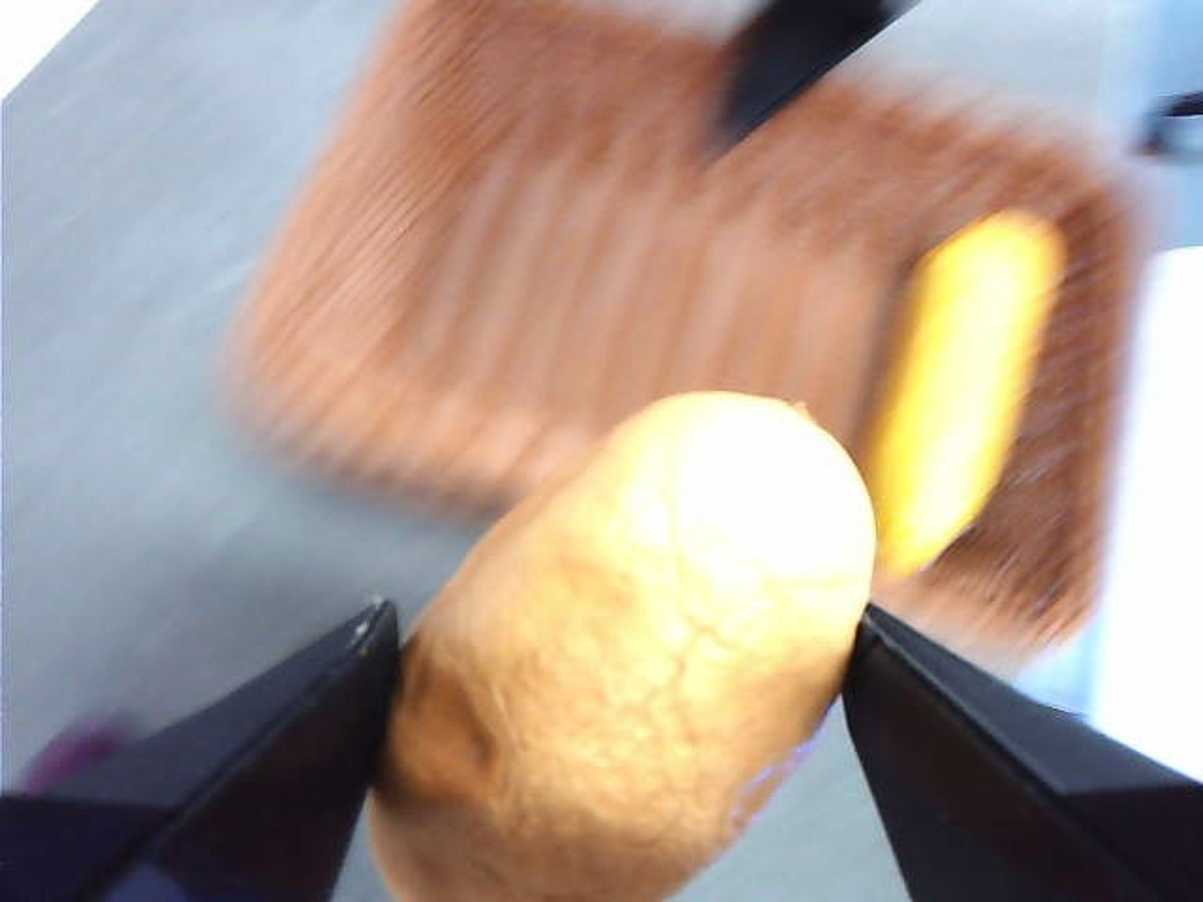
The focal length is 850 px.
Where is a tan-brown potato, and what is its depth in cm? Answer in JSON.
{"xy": [621, 671], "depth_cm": 9.7}
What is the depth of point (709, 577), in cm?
9.8
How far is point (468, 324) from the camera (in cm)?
37.6
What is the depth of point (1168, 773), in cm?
8.1
